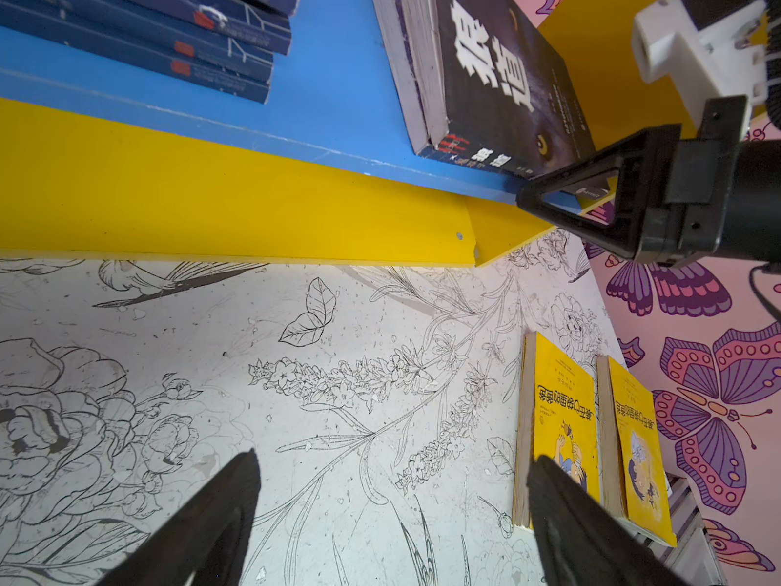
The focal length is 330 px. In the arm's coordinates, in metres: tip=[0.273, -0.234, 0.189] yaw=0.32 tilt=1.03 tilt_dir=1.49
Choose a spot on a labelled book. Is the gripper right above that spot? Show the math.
Labelled book: at (37, 21)
Going straight down, the gripper lands at: (247, 464)
Error right in the picture ≈ -0.121 m
Error up in the picture ≈ 0.128 m
Picture right, in the arm's axes = (cos(yaw), sin(yaw)) = (cos(0.32), sin(0.32)) = (0.949, 0.315)
Picture up, in the arm's axes = (-sin(yaw), cos(yaw)) = (-0.315, 0.949)
Move = error right · picture right + error up · picture up = -0.121 · (0.949, 0.315) + 0.128 · (-0.315, 0.949) = (-0.155, 0.083) m
New position = tip + move = (0.273, -0.234) + (-0.155, 0.083) = (0.118, -0.151) m
Length of the move = √((-0.155)² + 0.083²) = 0.176 m
Lined up (within 0.02 m)? 0.176 ≥ 0.02, so no
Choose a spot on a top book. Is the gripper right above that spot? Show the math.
Top book: at (490, 106)
Going straight down, the gripper lands at: (247, 464)
Error right in the picture ≈ 0.080 m
Error up in the picture ≈ 0.199 m
Picture right, in the arm's axes = (cos(yaw), sin(yaw)) = (cos(0.32), sin(0.32)) = (0.949, 0.315)
Picture up, in the arm's axes = (-sin(yaw), cos(yaw)) = (-0.315, 0.949)
Move = error right · picture right + error up · picture up = 0.080 · (0.949, 0.315) + 0.199 · (-0.315, 0.949) = (0.013, 0.214) m
New position = tip + move = (0.273, -0.234) + (0.013, 0.214) = (0.286, -0.020) m
Length of the move = √(0.013² + 0.214²) = 0.214 m
Lined up (within 0.02 m)? 0.214 ≥ 0.02, so no
